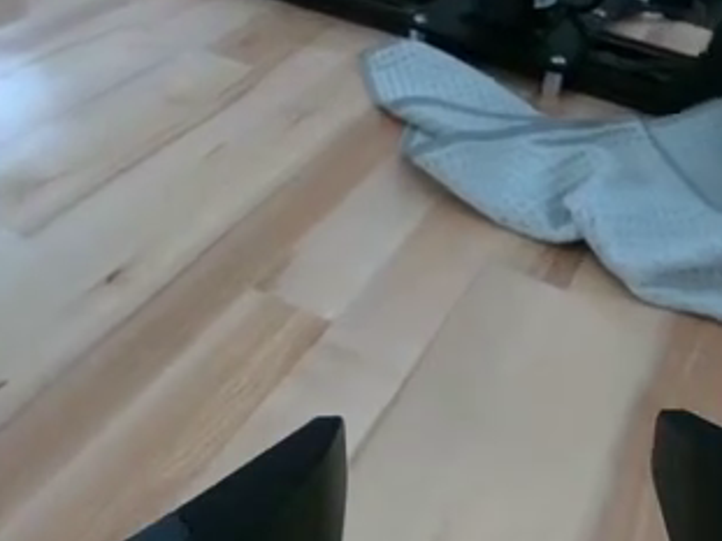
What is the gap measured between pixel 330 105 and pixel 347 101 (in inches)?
0.47

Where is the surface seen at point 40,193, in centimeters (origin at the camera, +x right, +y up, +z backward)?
(-16.6, 3.9, -41.0)

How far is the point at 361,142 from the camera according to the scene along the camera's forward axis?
1.534 feet

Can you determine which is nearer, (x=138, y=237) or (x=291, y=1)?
(x=138, y=237)

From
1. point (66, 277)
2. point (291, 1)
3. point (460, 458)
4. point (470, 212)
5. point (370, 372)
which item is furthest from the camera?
point (291, 1)

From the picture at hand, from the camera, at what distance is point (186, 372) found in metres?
0.320

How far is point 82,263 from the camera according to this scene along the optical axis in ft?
1.212

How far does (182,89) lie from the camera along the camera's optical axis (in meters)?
0.505

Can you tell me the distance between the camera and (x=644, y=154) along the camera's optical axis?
432mm

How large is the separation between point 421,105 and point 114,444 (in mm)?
280

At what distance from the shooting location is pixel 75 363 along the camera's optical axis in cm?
32.1

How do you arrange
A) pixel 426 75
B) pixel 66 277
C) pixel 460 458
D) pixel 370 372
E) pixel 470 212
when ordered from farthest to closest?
pixel 426 75 > pixel 470 212 > pixel 66 277 > pixel 370 372 > pixel 460 458

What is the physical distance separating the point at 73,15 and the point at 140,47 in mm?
72

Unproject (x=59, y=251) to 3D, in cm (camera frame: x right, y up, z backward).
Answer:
(-14.4, 0.8, -37.5)

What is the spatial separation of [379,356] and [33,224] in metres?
0.191

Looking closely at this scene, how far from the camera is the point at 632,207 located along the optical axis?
38.5cm

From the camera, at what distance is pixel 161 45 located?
550mm

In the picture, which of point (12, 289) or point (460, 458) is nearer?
point (460, 458)

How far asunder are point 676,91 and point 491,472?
0.335 metres

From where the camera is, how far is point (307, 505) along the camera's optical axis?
3.25 inches

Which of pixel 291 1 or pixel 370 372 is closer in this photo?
pixel 370 372

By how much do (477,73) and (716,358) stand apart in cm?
25.7

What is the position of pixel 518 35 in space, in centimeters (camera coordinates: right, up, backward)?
(11.4, 16.8, -54.2)
